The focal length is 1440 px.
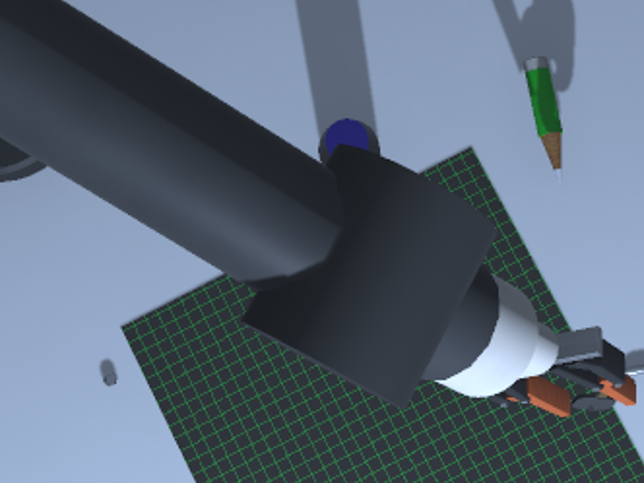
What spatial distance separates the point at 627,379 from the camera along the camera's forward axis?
91.4 centimetres

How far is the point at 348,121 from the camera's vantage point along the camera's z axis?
39.21 inches

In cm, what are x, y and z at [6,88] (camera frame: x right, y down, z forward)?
(-15.1, -7.4, 69.0)

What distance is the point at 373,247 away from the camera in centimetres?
71.6

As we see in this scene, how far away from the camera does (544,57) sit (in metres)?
1.083

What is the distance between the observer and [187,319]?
3.569ft

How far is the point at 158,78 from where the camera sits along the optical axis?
71.1cm

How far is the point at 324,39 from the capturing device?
1.113 meters

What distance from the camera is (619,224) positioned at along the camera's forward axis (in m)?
1.077

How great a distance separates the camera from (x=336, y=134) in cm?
99.5
